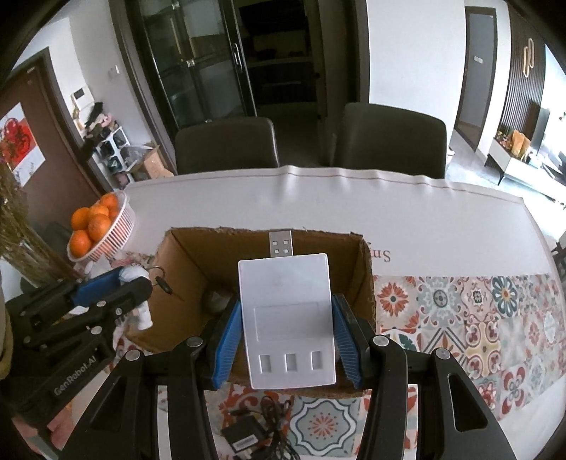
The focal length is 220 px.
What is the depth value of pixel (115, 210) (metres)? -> The depth of pixel (115, 210) is 0.479 metres.
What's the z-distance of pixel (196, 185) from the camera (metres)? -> From the viewpoint of this photo, pixel (196, 185) is 0.564 metres away.
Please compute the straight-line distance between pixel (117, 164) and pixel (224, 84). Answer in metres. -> Between pixel (117, 164) and pixel (224, 84), the distance is 1.111 metres.
